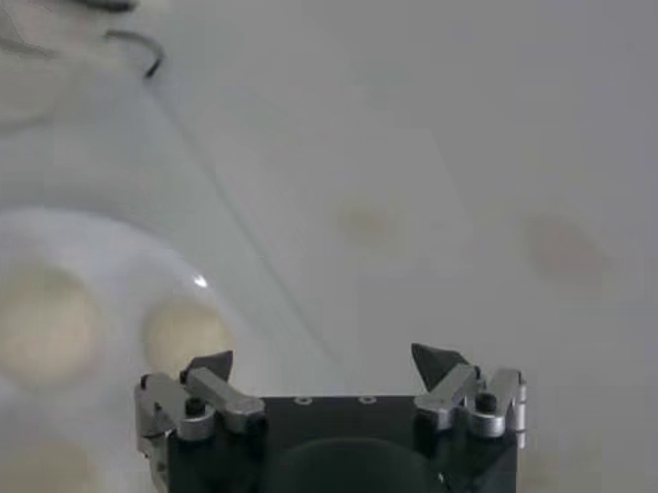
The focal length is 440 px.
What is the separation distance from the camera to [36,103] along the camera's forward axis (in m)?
0.352

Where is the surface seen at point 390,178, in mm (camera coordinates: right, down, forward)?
(74, -82, 545)

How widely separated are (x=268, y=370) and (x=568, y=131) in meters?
0.409

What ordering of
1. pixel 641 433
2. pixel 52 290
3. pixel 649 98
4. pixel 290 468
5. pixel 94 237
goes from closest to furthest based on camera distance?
1. pixel 290 468
2. pixel 52 290
3. pixel 94 237
4. pixel 649 98
5. pixel 641 433

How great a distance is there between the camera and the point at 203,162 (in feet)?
2.042

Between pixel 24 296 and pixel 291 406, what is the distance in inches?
9.78

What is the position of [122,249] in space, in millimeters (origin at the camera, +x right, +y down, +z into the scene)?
(-187, 3, 388)

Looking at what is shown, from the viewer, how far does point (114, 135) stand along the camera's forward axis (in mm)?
507

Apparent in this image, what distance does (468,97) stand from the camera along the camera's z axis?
0.501 metres

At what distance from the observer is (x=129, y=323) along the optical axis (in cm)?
36.3

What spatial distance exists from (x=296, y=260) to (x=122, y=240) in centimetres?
25.8

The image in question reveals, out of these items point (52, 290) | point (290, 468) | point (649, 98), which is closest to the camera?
point (290, 468)

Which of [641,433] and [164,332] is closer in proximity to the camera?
[164,332]

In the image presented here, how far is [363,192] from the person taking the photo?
559 millimetres

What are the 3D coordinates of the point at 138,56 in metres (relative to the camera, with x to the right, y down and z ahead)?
(-0.278, -0.277, 0.631)

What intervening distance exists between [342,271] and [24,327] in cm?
37.4

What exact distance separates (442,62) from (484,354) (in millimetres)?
345

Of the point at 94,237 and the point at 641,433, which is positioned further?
the point at 641,433

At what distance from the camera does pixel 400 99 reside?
1.726ft

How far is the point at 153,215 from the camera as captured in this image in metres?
0.481

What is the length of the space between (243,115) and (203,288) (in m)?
0.266

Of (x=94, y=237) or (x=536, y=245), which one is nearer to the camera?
(x=94, y=237)

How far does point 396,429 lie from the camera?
0.482 ft
